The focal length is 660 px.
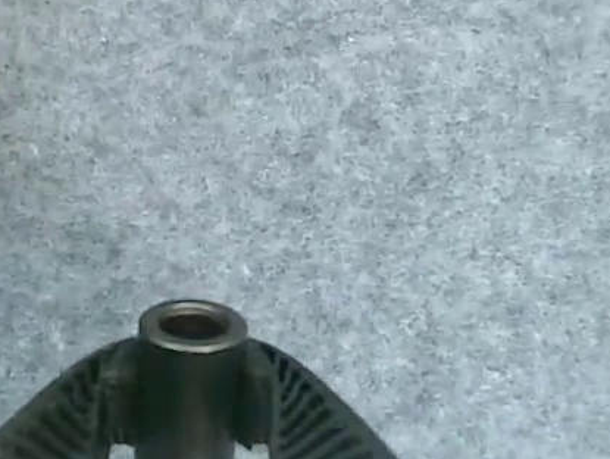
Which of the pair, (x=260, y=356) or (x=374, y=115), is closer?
(x=260, y=356)

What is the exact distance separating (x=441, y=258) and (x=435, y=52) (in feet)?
0.168

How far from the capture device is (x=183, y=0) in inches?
6.50

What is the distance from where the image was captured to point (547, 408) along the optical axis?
6.34 inches

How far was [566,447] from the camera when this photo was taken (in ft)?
0.526

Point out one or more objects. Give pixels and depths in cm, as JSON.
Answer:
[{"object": "black sleeve", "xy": [183, 446], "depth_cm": 11.2}]

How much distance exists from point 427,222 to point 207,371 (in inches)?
2.97

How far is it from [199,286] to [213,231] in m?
0.014

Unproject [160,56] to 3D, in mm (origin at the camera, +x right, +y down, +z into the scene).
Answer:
(-36, -43, 163)

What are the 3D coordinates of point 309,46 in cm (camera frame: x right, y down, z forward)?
(0.1, -4.5, 16.6)

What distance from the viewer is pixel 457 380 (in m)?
0.160

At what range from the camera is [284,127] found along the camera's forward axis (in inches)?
6.43

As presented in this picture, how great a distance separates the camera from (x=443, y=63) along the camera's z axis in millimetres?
168

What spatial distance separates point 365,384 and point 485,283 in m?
0.038

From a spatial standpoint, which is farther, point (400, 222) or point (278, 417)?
point (400, 222)

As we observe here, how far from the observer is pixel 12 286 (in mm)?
155

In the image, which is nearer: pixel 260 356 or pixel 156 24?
pixel 260 356

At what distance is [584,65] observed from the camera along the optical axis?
0.558 ft
